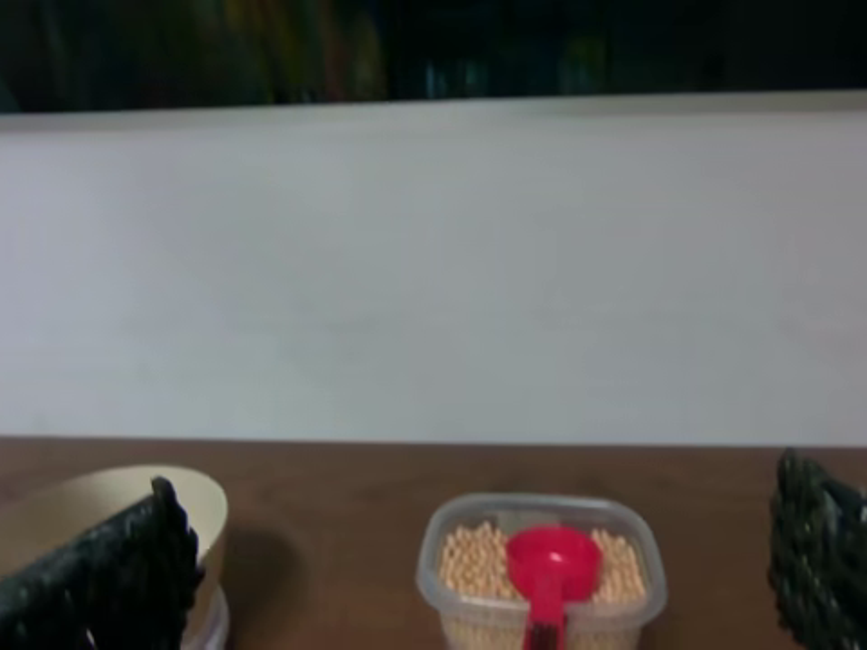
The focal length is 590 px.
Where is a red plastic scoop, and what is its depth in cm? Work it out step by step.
Pixel: (551, 553)
Edges: (515, 587), (595, 587)
Span in pixels = 595 - 515 = 80 px
Real span ≈ 5.2 cm
Distance = focal length * real span / span in pixels = 590 * 5.2 / 80 = 38.4 cm
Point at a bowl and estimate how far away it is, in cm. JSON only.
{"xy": [42, 520], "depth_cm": 41.1}
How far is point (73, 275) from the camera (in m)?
0.650
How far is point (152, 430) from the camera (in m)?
0.703
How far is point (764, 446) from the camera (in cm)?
65.8
